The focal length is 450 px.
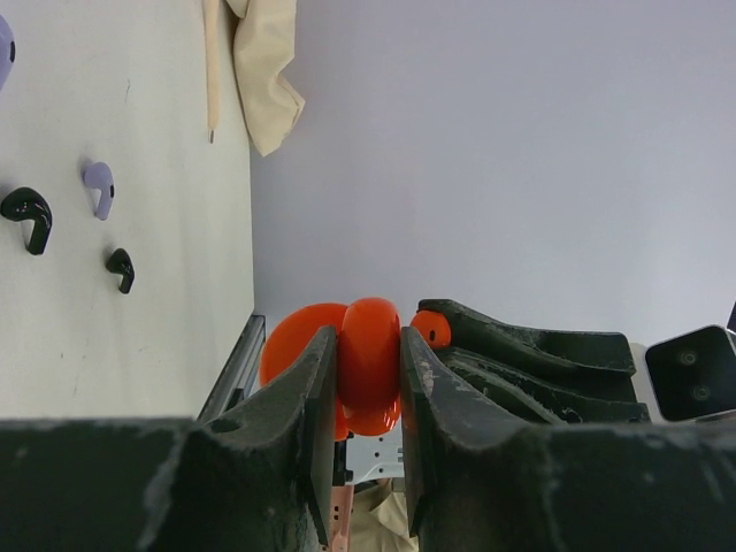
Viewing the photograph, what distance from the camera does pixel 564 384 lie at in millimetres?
211

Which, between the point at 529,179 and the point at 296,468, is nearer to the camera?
the point at 296,468

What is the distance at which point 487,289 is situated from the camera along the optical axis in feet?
2.613

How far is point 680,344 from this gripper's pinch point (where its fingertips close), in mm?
179

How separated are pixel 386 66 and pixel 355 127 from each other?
10.1 centimetres

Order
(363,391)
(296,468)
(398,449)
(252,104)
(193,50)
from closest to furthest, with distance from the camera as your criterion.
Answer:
(296,468) → (363,391) → (193,50) → (398,449) → (252,104)

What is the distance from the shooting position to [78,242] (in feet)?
0.789

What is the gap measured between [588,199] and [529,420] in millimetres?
678

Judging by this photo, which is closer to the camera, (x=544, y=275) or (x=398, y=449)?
(x=398, y=449)

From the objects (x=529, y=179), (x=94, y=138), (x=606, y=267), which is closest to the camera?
(x=94, y=138)

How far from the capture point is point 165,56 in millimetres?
343

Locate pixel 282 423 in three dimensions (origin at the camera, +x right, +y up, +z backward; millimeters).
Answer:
(-15, -24, -72)

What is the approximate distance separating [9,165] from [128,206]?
10.5cm

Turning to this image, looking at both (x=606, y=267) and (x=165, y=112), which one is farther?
(x=606, y=267)

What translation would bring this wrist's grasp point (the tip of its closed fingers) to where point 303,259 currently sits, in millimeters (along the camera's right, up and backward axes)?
(-122, 46, -623)

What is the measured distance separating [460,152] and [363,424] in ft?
2.133

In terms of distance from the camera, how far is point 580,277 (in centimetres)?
79.4

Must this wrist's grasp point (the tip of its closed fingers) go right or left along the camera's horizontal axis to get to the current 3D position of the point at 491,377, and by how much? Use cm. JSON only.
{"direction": "right", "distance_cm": 4.7}

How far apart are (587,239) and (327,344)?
759 mm

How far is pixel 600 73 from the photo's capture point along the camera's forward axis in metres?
0.692

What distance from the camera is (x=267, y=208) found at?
742 mm

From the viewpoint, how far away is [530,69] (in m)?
0.688

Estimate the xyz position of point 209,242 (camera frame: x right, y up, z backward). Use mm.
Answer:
(-178, 36, -480)

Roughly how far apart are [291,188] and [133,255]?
1.469ft

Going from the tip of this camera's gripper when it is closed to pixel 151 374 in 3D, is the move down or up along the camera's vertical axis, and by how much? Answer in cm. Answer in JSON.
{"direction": "down", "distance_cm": 5.7}

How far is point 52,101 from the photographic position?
215 mm

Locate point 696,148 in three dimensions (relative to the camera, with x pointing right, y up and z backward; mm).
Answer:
(530, 209, -732)
